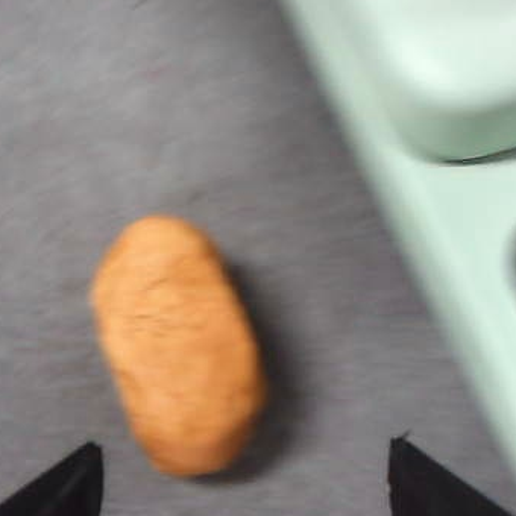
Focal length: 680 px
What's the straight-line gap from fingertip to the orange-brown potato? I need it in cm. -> about 9.9 cm
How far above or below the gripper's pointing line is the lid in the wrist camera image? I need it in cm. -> up 6.9 cm
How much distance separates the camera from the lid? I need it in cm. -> about 21.1 cm
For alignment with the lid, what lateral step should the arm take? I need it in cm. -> right 7.8 cm
